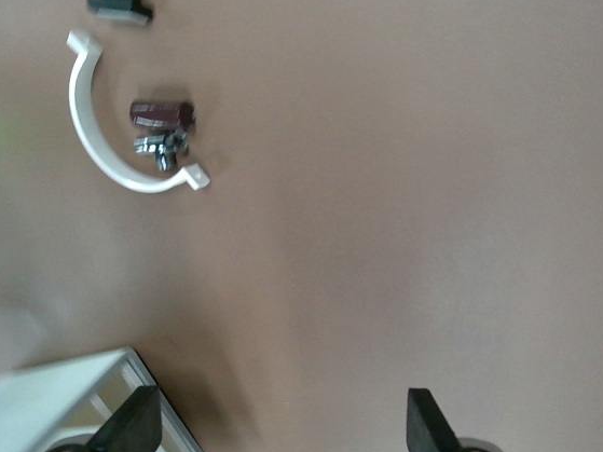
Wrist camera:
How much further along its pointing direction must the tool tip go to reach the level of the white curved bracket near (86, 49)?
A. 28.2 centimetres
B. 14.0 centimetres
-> A
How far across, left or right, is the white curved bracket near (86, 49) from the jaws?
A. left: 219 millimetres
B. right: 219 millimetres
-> A
